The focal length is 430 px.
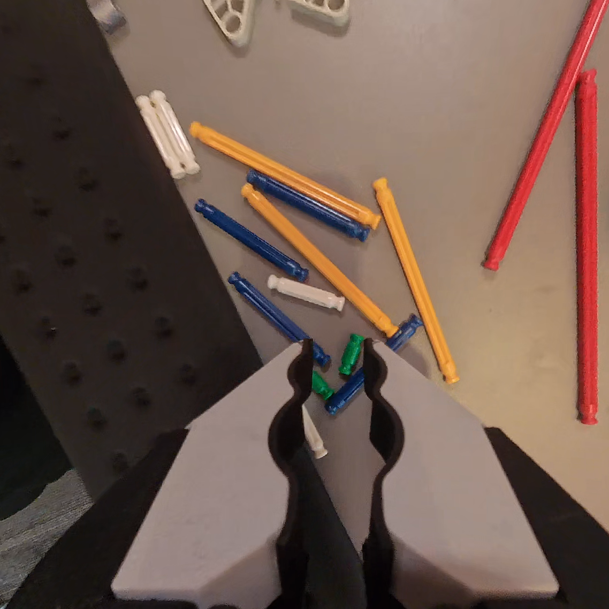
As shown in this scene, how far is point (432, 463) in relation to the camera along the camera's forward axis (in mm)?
79

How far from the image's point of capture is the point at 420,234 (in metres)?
0.181

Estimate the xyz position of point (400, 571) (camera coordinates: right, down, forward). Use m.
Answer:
(0.016, 0.044, 0.063)

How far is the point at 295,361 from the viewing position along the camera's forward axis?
0.117 meters

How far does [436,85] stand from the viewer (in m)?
0.182

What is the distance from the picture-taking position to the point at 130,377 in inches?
7.25

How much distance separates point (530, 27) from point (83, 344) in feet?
0.698

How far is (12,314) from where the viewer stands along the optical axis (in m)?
0.196

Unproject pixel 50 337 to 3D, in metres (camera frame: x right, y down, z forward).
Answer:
(-0.107, 0.017, 0.192)

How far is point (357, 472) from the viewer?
0.182 metres

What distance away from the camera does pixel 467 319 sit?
0.574 ft

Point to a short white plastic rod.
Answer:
[313, 436]
